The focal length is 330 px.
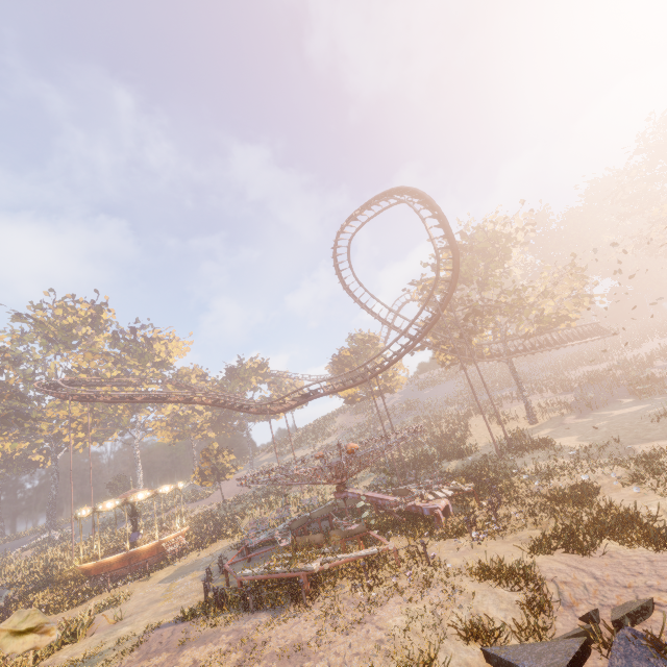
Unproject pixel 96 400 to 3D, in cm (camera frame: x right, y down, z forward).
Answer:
(-2530, 717, 3559)

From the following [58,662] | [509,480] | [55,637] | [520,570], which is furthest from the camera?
[509,480]

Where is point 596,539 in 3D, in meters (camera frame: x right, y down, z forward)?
(7.17, 5.61, 9.09)

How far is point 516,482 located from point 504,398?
2953 cm

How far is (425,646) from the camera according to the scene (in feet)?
23.1

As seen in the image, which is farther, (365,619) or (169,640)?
(169,640)

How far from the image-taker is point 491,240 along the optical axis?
3228 centimetres

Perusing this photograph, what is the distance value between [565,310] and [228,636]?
3384 centimetres

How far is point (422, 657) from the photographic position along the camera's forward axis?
670 cm

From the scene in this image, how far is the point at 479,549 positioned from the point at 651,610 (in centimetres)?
460

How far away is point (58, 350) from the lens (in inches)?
2501

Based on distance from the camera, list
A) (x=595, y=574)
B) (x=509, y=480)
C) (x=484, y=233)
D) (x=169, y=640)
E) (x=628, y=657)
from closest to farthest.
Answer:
(x=628, y=657) < (x=595, y=574) < (x=169, y=640) < (x=509, y=480) < (x=484, y=233)

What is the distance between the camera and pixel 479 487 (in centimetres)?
1639

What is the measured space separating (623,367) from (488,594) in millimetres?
39876

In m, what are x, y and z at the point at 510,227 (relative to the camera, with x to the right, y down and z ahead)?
(17.81, -10.67, 33.62)

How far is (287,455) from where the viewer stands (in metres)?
61.9

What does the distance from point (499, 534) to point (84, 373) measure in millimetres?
67922

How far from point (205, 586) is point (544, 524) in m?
12.7

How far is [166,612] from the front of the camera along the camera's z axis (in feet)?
44.7

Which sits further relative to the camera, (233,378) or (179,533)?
(233,378)

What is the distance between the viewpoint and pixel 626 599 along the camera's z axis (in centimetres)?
693

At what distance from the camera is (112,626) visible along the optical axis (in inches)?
533

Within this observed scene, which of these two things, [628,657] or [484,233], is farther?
[484,233]
